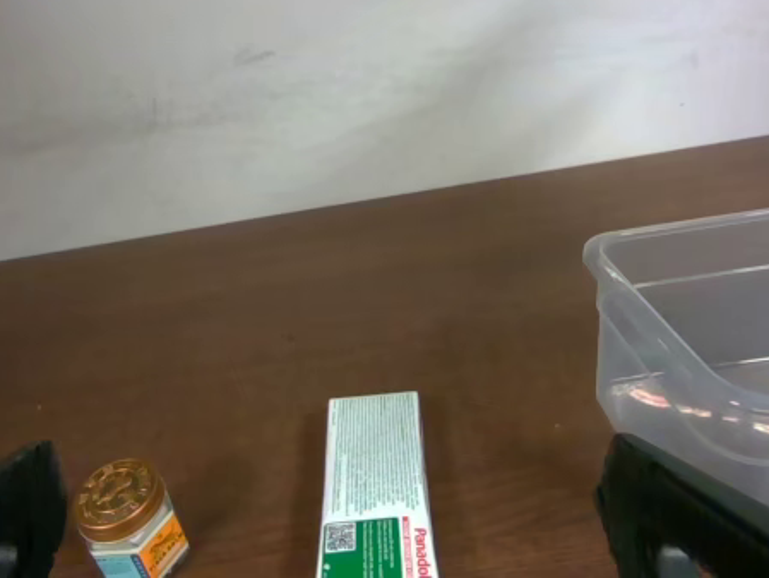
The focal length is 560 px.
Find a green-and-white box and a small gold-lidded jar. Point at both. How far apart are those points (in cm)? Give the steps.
Green-and-white box: pixel (375, 520), depth ≈ 24.6 cm
Small gold-lidded jar: pixel (127, 523), depth ≈ 23.8 cm
Offset in the image plane ≈ 10.7 cm
Depth offset = 24.6 − 23.8 = 0.8 cm
Straight-line distance = √(offset in the image plane² + depth offset²) = √(10.7² + 0.8²) = 10.7 cm
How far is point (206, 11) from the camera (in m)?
0.53
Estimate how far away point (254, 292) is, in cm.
49.0
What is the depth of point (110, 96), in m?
0.56
